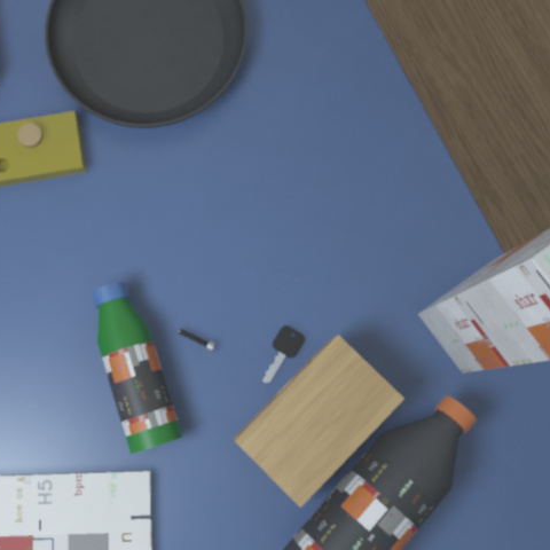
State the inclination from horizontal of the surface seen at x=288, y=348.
~1 deg.
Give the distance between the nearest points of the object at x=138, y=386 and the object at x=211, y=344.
~25 mm.
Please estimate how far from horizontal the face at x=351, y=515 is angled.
~31 deg.
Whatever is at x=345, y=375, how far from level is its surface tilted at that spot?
~0 deg.
